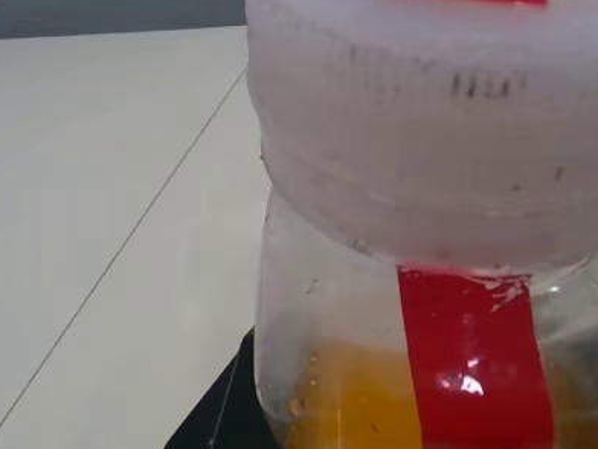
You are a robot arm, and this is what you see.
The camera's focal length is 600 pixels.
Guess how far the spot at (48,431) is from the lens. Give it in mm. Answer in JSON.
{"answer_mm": 226}

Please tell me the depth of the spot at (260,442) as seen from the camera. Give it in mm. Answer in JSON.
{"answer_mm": 63}

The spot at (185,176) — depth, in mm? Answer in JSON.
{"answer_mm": 366}

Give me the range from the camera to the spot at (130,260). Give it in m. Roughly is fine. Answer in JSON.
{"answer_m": 0.31}

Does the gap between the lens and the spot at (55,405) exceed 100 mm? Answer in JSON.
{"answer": true}

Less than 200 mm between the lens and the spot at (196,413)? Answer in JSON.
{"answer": true}

